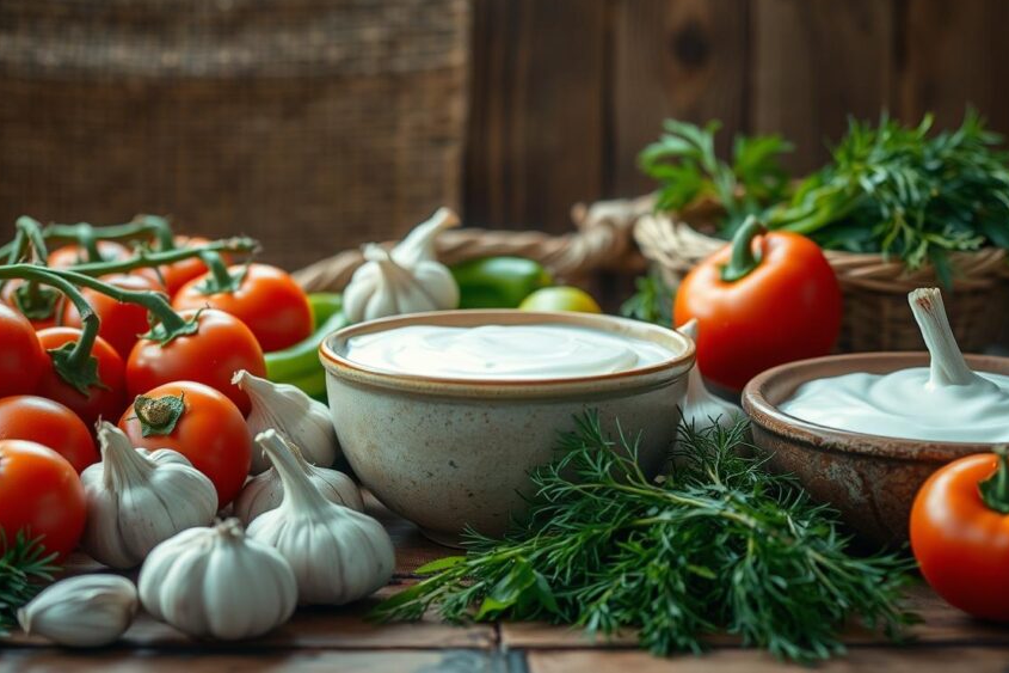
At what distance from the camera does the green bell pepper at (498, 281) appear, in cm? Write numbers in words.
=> one hundred seven centimetres
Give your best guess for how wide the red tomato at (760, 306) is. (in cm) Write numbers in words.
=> seven centimetres
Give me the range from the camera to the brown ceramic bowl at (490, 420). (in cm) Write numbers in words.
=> seventy-two centimetres
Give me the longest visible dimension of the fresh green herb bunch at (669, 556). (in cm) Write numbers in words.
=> twenty centimetres
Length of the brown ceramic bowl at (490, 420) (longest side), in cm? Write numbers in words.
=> fourteen centimetres
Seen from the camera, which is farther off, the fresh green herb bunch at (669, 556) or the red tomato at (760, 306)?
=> the red tomato
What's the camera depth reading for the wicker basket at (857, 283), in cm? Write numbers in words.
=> ninety-five centimetres
